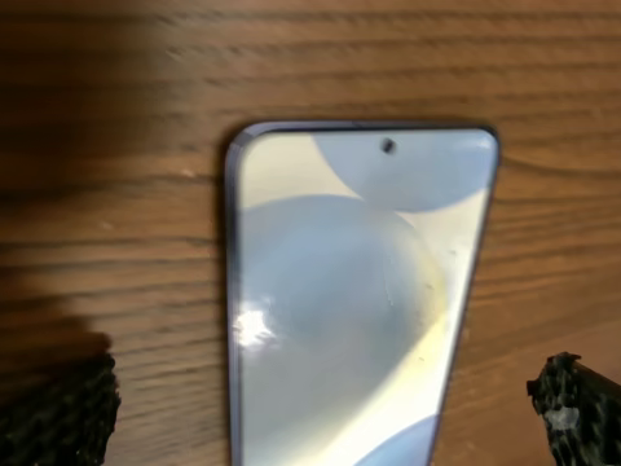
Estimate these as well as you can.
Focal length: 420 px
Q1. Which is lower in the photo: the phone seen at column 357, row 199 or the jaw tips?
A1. The jaw tips.

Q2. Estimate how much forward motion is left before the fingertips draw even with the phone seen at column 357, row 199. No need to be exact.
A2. About 0.02 m.

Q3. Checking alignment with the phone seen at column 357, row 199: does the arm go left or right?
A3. Right.

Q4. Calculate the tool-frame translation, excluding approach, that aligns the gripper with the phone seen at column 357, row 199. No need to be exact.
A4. Right 0.01 m / up 0.04 m.

